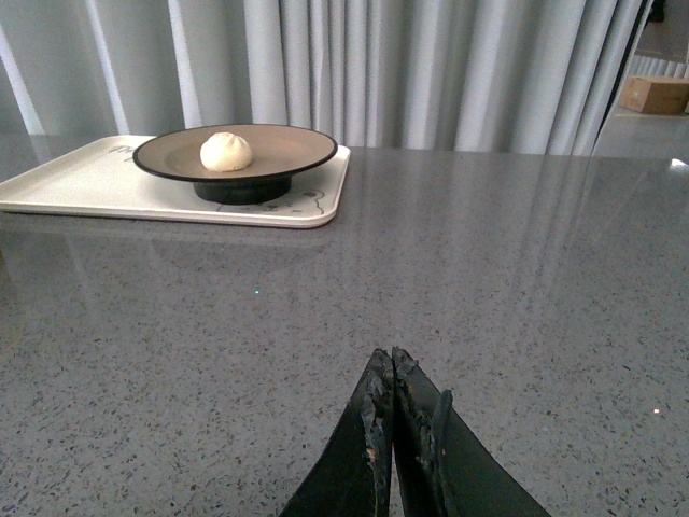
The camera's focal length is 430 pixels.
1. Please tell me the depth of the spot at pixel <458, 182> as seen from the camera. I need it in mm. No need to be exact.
565 mm
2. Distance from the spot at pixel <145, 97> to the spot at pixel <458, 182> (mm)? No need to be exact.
520 mm
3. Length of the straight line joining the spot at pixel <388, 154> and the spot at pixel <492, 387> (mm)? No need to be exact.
480 mm
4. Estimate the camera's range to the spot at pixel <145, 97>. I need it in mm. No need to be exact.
697 mm
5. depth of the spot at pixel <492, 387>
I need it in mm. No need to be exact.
251 mm
